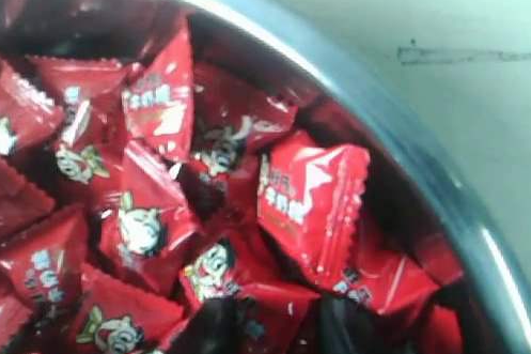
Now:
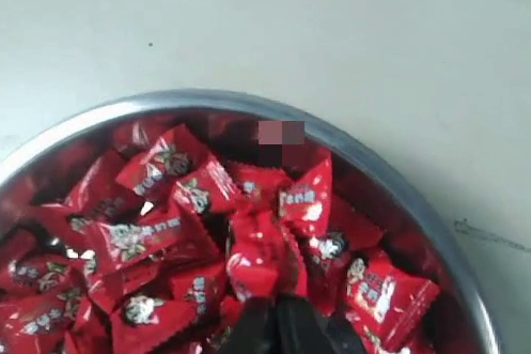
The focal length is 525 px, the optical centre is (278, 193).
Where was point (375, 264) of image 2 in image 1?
[279, 156]
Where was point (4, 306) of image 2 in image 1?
out of view
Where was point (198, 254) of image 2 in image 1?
[22, 215]
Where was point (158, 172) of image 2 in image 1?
out of view
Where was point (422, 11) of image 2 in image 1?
out of view
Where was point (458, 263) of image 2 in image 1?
[392, 109]
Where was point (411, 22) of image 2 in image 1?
out of view
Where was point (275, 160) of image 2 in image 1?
[96, 40]
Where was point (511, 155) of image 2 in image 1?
out of view
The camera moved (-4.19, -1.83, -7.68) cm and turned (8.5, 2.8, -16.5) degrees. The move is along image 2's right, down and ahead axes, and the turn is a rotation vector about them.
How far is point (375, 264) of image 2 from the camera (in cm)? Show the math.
In image 1: (279, 156)
Lens distortion: small
Without the rotation = (279, 156) rotated by (-8.5, -2.8, 16.5) degrees = (253, 231)
Parallax in x = 253 − 375 = -122 px
Pixels from centre = 253 − 278 = -25 px
Depth = (focal length × move right − pixels from centre × move ahead) ÷ parallax = (525 × (-4.19) − (-25) × (-7.68)) ÷ (-122) = (-2199.75 − 192) ÷ (-122) = -2391.75 ÷ (-122) = 19.6 cm
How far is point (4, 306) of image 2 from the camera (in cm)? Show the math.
In image 1: out of view, so can't triangulate
Estimated depth ≈ 21.3 cm
